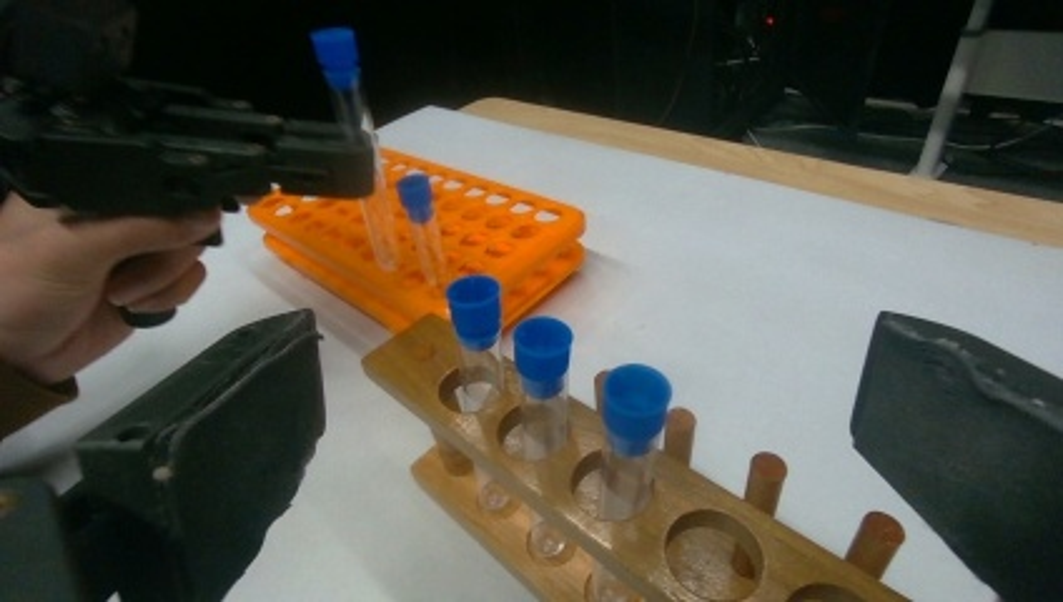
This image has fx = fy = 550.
* **real length of the blue cap at <475, 292> (cm):** 2.2
* **the blue cap at <475, 292> width (cm):** 1.4
